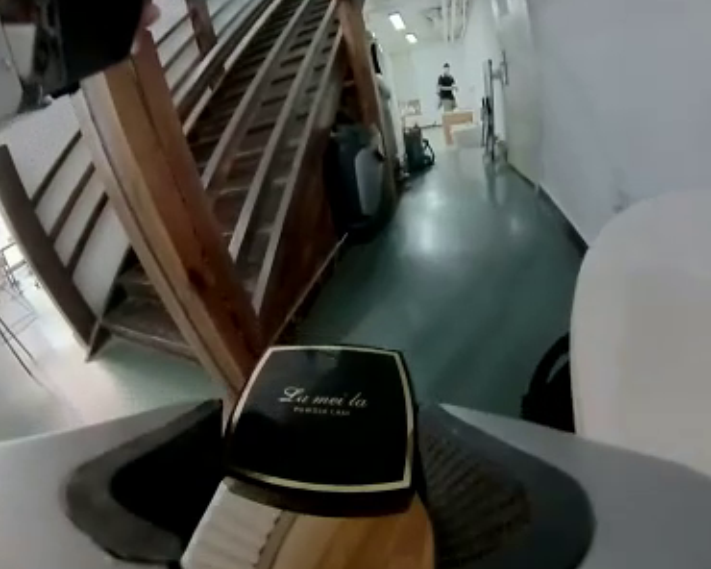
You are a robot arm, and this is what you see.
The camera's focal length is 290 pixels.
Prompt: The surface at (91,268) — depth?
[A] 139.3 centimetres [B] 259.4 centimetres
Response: A

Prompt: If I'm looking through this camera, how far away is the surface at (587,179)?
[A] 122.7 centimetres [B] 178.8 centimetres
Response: A

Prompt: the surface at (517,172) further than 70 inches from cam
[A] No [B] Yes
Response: B

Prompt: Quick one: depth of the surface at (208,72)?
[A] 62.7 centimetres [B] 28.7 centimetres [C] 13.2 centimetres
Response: A

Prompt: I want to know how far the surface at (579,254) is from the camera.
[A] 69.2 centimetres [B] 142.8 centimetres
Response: B

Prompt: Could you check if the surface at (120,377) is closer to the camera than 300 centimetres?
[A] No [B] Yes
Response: B

